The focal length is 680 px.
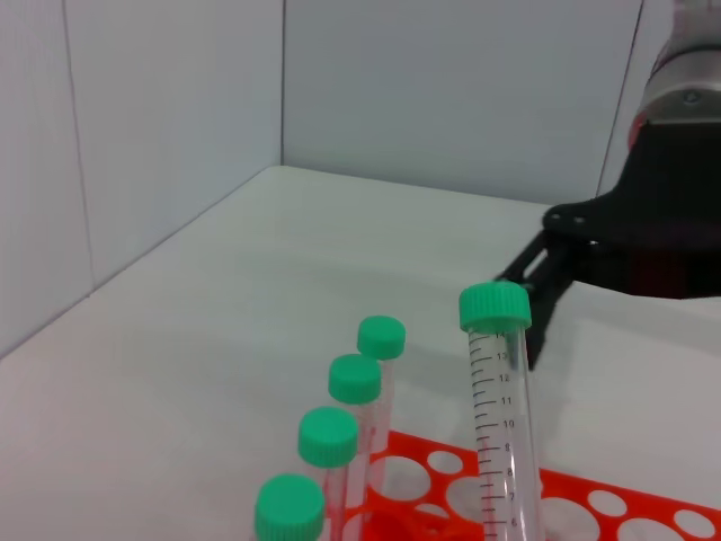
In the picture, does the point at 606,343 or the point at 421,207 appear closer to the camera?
the point at 606,343

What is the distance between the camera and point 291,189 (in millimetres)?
768

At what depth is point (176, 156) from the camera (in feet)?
2.02

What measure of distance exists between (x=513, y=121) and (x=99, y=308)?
19.37 inches

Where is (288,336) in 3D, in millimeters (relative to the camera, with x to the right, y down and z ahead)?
(-46, 45, 496)

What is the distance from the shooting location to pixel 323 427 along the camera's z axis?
23.2cm

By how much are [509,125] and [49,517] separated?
61.7cm

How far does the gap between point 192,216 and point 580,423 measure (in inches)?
16.08

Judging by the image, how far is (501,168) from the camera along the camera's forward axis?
79.8cm

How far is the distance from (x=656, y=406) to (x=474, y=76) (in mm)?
439

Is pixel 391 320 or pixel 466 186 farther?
pixel 466 186

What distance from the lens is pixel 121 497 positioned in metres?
0.35

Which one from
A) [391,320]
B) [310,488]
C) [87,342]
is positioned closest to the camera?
[310,488]

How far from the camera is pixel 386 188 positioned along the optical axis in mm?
795

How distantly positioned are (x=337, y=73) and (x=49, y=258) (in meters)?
0.43

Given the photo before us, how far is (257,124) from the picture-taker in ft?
2.54

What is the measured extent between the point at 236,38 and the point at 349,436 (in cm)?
55.0

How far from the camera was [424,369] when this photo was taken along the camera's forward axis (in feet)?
1.55

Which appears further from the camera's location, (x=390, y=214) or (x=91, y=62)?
(x=390, y=214)

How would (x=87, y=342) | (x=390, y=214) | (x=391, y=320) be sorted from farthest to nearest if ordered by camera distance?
1. (x=390, y=214)
2. (x=87, y=342)
3. (x=391, y=320)

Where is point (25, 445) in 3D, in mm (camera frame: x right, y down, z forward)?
(-179, 94, 379)

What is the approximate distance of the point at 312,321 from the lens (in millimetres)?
517

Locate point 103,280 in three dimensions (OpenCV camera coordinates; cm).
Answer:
(-19.7, 0.5, 54.5)
